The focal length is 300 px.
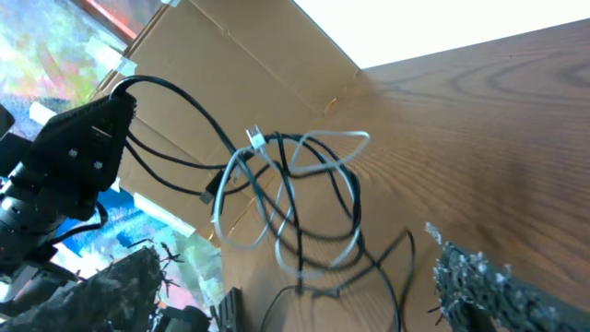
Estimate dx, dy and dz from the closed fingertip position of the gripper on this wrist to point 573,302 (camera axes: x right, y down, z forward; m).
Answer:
(0.233, 0.079, 0.151)

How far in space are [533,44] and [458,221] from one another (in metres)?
0.322

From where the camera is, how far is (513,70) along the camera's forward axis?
46.3 centimetres

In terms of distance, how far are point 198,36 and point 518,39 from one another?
81.2cm

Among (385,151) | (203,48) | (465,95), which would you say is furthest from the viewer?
(203,48)

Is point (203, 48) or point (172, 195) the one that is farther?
point (172, 195)

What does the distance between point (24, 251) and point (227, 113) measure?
755 millimetres

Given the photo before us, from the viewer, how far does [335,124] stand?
91.9cm

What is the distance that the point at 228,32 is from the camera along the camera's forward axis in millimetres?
934

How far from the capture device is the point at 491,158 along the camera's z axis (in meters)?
0.395

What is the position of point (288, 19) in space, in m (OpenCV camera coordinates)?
(-0.014, -0.468, 0.963)

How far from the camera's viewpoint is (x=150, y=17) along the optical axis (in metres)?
0.881

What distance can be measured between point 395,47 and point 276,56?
38.0 centimetres

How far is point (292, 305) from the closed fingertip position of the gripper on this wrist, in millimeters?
488

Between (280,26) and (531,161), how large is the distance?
0.822m

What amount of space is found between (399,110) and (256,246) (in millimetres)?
503

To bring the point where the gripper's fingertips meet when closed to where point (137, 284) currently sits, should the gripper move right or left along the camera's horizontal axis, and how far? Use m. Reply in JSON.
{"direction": "left", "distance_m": 0.043}

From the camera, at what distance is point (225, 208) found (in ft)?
3.452

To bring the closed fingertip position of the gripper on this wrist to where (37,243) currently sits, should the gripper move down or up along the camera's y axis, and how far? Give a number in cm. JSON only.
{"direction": "down", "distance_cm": 4.0}

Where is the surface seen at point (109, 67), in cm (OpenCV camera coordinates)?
(-54.4, -28.7, 88.0)

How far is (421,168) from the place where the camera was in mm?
490

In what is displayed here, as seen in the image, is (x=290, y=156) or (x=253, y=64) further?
(x=290, y=156)

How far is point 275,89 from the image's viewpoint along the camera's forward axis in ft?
3.309

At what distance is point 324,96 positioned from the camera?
1052 mm

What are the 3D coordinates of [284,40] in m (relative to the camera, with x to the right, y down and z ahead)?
(-0.026, -0.407, 0.976)

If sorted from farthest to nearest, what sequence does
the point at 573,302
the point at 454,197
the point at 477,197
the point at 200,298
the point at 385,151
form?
the point at 200,298 > the point at 385,151 > the point at 454,197 > the point at 477,197 > the point at 573,302

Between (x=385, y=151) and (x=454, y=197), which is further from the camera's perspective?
(x=385, y=151)
